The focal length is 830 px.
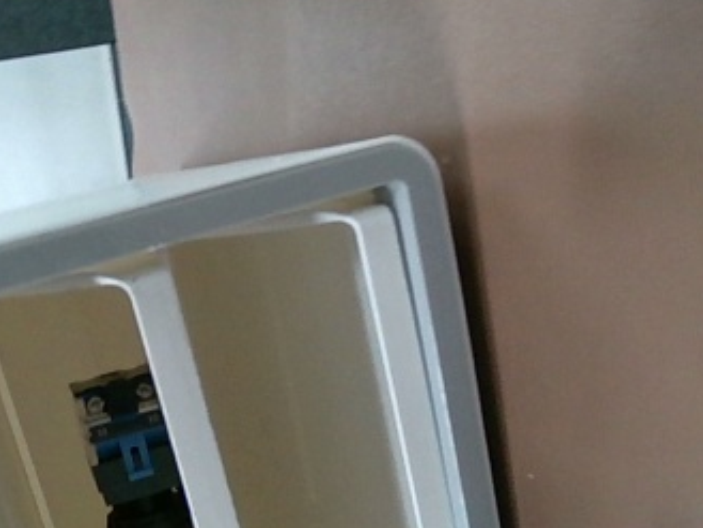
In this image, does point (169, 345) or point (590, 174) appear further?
point (169, 345)

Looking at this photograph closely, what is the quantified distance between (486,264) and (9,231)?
0.13m

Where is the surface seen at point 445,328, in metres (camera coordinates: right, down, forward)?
(0.027, 0.019, 0.246)

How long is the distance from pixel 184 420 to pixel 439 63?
0.400 feet

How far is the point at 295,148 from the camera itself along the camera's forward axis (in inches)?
13.79

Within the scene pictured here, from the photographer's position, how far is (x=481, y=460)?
0.839 feet

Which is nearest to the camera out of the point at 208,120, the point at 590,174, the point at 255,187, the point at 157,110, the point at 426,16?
the point at 590,174

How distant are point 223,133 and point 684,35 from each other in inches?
12.07

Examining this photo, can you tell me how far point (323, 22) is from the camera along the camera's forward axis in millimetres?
300

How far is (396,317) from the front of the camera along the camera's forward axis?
0.25 metres

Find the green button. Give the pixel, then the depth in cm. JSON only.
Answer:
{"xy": [139, 514], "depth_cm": 26.8}

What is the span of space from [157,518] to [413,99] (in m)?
0.16

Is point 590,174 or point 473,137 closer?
point 590,174

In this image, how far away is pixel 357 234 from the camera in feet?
0.79

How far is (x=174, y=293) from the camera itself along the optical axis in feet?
0.70

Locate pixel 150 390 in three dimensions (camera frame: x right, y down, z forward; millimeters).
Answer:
(-64, 40, 256)

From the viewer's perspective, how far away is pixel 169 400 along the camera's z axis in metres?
0.22

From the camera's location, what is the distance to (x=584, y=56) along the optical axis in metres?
0.19
